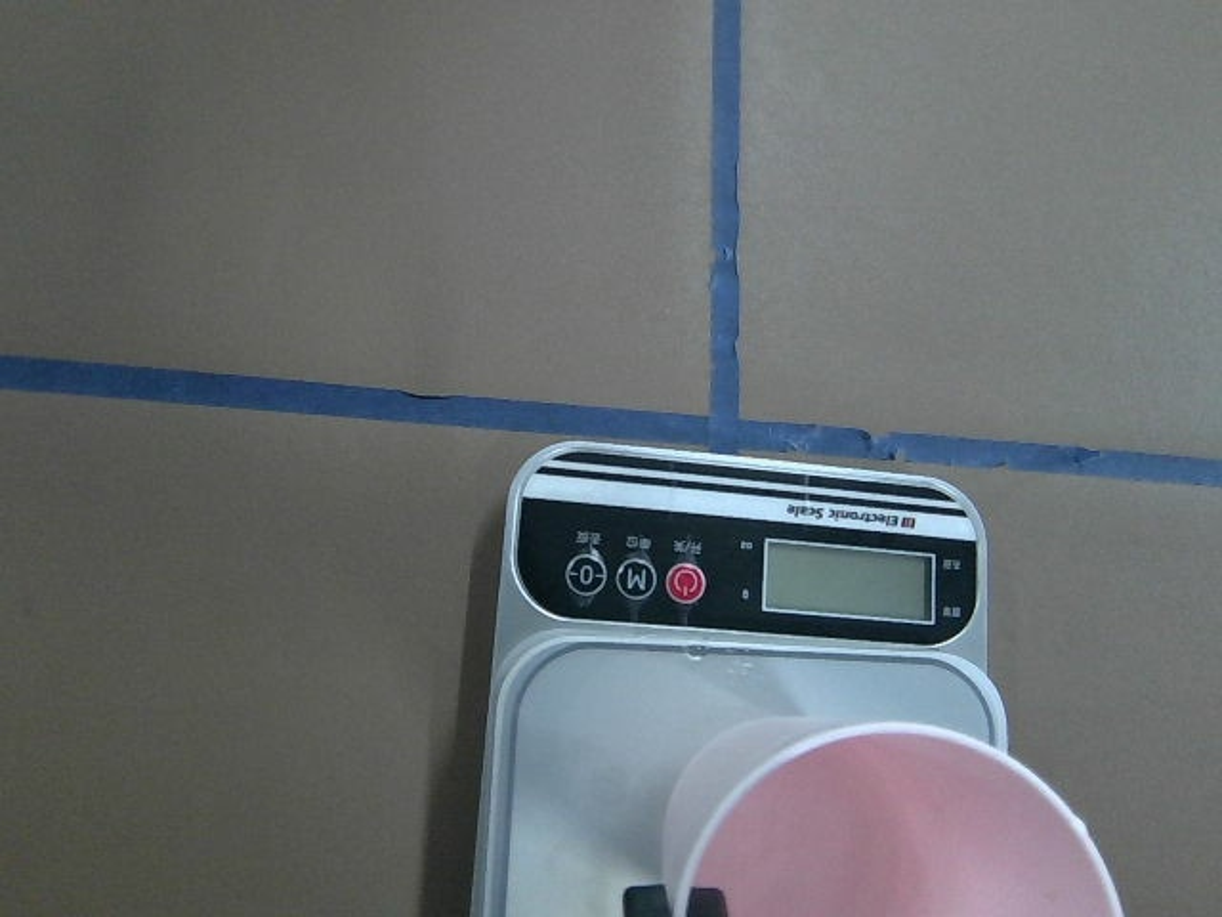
(1) How wide is the display, for grasping purposes? Measure in centimeters. Number only.
Solution: 2.0
(2) At what distance from the camera does the display appear? Measure in centimeters. Number only.
Solution: 26.5
